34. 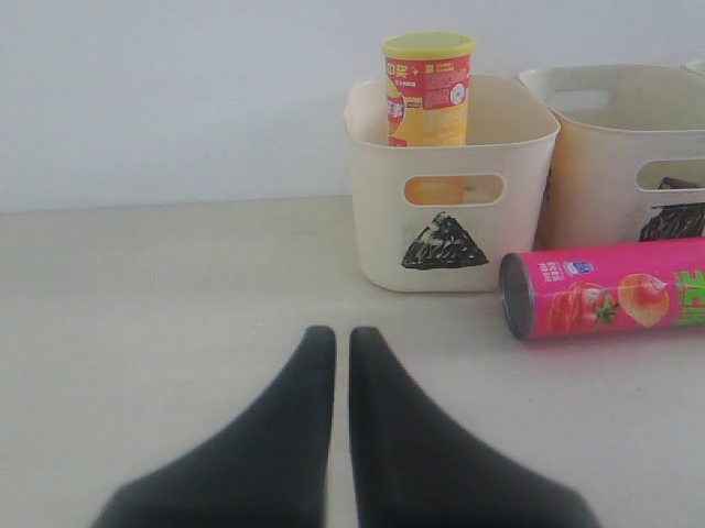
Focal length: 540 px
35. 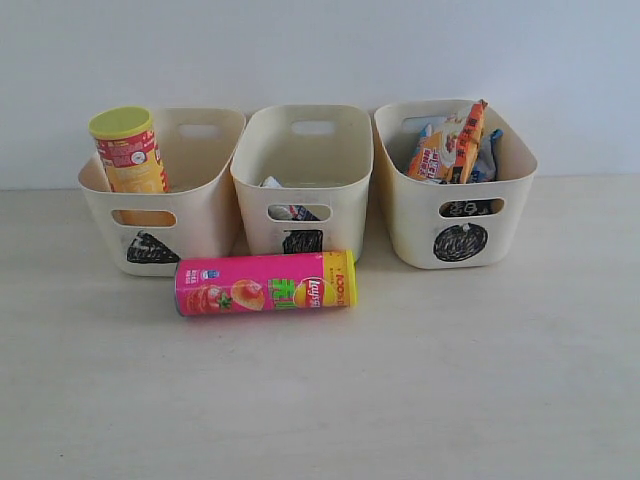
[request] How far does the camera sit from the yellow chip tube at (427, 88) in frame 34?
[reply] about 40.3 centimetres
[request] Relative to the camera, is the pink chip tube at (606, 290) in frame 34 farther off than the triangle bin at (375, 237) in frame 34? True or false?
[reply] false
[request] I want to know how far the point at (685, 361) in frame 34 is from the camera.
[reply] about 40.2 centimetres
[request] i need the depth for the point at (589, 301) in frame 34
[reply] about 39.3 centimetres
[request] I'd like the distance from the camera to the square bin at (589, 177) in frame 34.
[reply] about 45.5 centimetres
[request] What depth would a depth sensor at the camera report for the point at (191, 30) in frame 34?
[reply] about 58.9 centimetres
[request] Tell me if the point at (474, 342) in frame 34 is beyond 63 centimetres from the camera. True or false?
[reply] false
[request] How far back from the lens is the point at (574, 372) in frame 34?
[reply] about 39.7 centimetres
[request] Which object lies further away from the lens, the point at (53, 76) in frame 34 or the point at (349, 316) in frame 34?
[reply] the point at (53, 76) in frame 34
